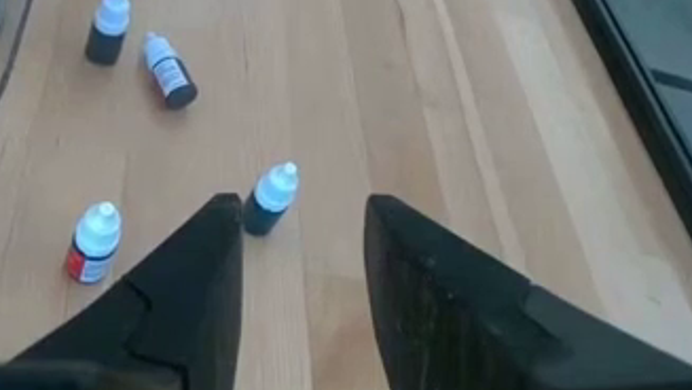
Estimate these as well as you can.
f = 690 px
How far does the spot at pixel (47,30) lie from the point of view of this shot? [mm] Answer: Roughly 349 millimeters
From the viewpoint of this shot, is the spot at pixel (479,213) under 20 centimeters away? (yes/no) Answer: No
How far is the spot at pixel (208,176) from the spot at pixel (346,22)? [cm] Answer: Roughly 18.2 centimeters
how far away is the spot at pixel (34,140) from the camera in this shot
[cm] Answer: Roughly 30.9 centimeters
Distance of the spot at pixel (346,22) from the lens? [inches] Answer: Roughly 18.6 inches
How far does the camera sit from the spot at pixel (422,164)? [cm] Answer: Roughly 42.4 centimeters
